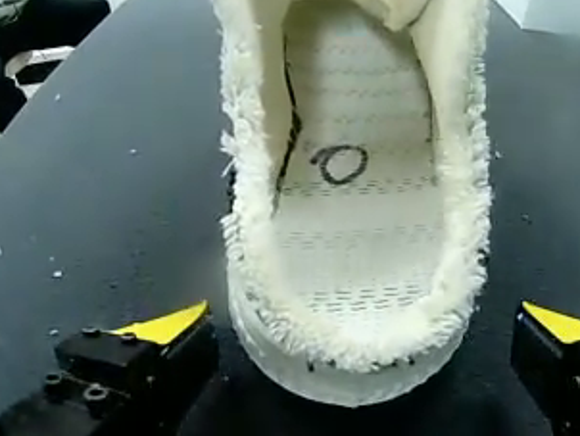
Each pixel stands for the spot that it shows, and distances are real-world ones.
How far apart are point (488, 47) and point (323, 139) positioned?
0.575 feet

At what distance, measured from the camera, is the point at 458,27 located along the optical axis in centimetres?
10.3

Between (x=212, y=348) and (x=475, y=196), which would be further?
(x=212, y=348)

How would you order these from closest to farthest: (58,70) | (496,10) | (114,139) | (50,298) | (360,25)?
(50,298) → (360,25) → (114,139) → (58,70) → (496,10)

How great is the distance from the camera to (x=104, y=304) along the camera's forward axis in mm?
141

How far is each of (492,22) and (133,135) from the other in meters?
0.291

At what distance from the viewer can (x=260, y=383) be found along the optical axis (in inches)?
4.77

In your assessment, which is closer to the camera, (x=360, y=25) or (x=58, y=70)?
(x=360, y=25)

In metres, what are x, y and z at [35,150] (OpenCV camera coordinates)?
(-0.152, -0.033, 0.202)

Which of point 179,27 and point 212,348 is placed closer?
point 212,348

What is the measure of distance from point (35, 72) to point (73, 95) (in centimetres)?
197.3

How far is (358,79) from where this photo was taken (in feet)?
0.559

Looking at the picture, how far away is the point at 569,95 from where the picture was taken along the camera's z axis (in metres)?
0.210

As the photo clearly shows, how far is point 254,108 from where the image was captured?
110 mm

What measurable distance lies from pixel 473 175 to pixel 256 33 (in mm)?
75

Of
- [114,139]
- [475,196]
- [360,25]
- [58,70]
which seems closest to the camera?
[475,196]

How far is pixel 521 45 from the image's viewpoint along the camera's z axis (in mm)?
255

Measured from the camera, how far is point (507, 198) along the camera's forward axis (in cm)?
16.1

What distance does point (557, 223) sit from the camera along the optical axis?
0.488ft

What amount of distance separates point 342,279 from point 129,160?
0.124 metres

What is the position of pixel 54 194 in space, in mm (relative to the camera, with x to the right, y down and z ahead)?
(-119, -8, 179)

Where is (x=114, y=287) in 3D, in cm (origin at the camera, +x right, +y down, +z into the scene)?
(-6.9, 2.8, 14.5)

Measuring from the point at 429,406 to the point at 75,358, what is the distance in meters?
0.099
